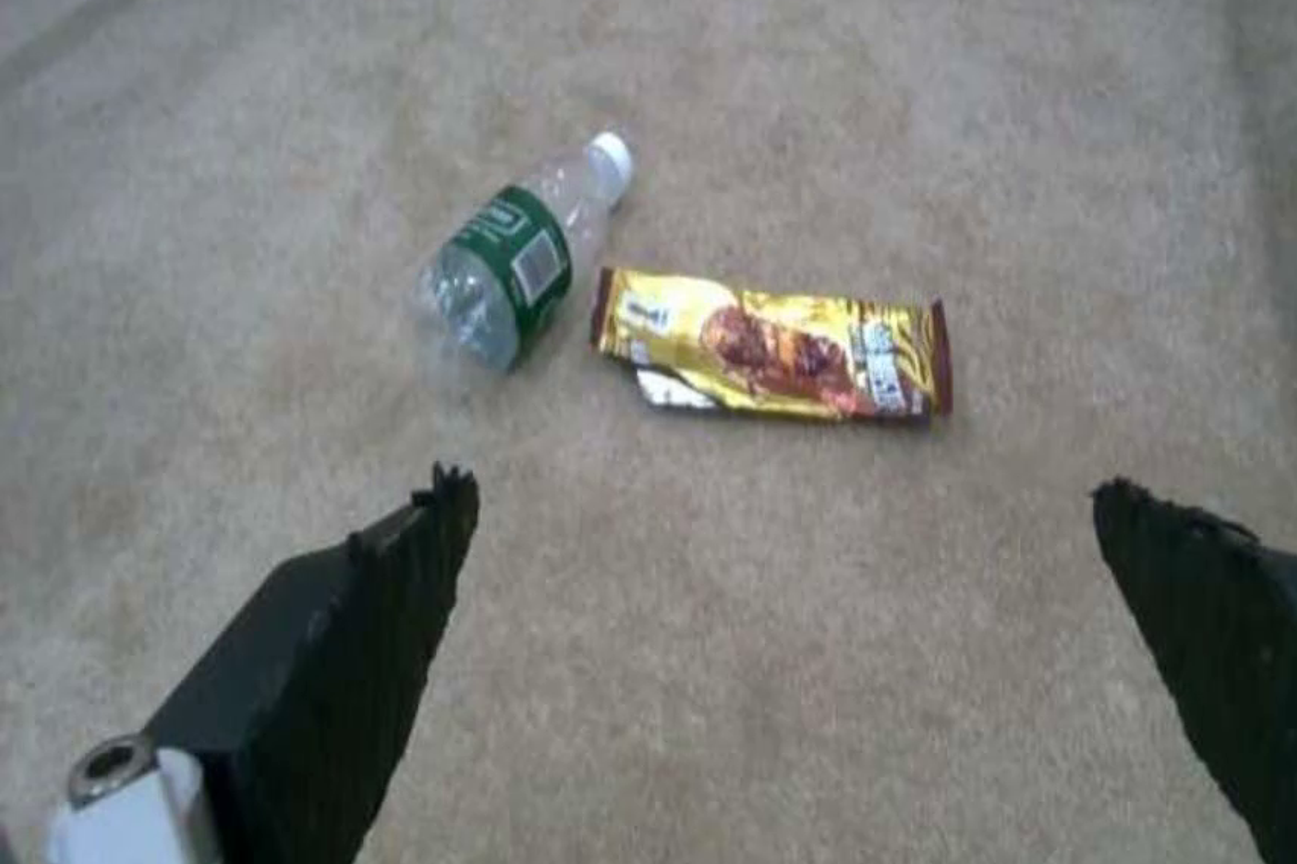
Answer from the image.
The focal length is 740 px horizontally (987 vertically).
What's your best estimate of how long the snack bar wrapper at (710, 347) is in inches? Just the number.
Answer:
8.1
Edge to edge, how wide is the snack bar wrapper at (710, 347) in inches? Just the number.
Answer:
2.5
What's the distance to the snack bar wrapper at (710, 347) from the camera position in inches? Just the number.
Answer:
16.9
